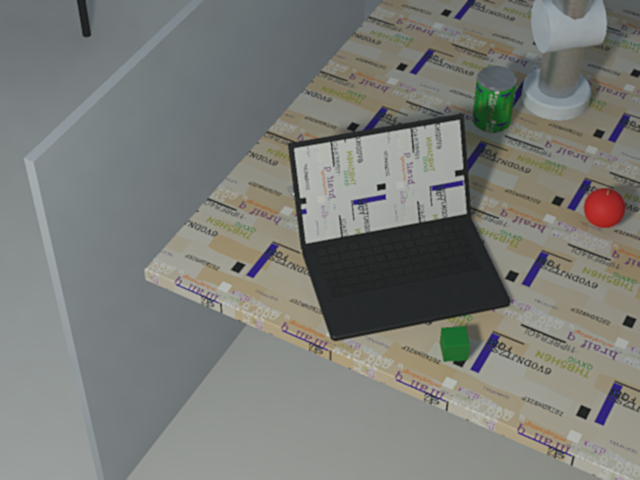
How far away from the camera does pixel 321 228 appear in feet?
7.16

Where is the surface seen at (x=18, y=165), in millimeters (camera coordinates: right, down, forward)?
(-864, -214, 3633)

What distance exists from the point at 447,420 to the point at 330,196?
1.02 meters

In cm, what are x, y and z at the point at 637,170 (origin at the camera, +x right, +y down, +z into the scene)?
(58.7, -12.8, 234.1)

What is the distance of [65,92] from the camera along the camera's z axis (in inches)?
151.94

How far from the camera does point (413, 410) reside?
303.2 cm

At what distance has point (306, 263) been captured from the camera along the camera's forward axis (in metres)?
2.17

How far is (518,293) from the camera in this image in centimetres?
213.2

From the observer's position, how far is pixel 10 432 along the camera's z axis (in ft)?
9.81

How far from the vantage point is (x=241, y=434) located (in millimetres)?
2985

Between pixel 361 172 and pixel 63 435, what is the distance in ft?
3.96

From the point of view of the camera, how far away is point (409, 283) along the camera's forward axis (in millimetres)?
2132

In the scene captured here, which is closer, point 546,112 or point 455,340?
point 455,340

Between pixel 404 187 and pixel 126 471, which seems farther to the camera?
pixel 126 471

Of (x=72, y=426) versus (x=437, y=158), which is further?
(x=72, y=426)

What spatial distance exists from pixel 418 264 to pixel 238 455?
0.98m

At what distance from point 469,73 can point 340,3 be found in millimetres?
588
